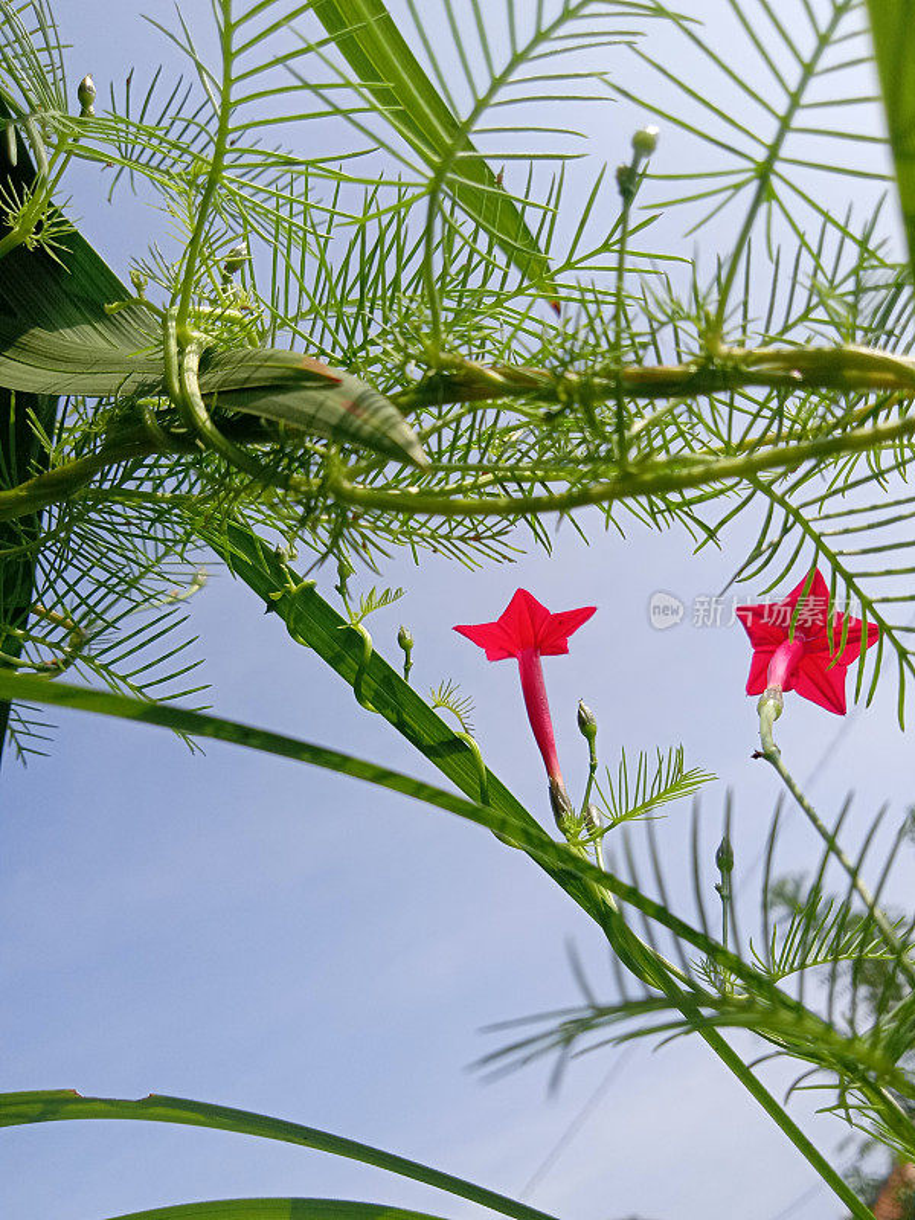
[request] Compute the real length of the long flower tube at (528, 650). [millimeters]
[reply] It's 34 mm long.
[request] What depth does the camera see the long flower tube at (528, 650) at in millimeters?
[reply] Its depth is about 215 mm.
